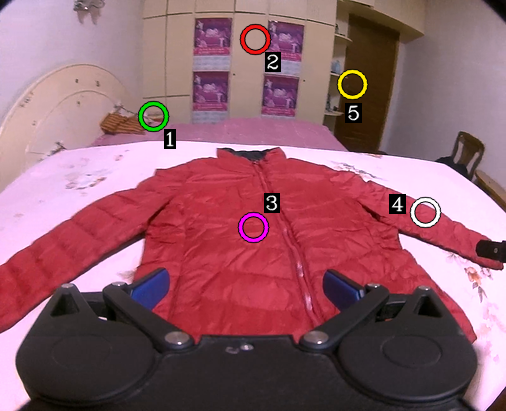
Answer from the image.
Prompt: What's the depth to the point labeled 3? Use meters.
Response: 0.36 metres.

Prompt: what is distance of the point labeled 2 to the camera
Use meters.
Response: 1.92 metres.

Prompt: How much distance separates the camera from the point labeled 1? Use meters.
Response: 2.26 metres.

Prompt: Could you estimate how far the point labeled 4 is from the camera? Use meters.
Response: 0.45 metres.

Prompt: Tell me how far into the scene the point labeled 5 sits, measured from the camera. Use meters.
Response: 2.55 metres.

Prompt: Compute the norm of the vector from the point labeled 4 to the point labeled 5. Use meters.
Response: 2.88 metres.

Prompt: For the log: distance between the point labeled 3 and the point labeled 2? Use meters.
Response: 2.39 metres.

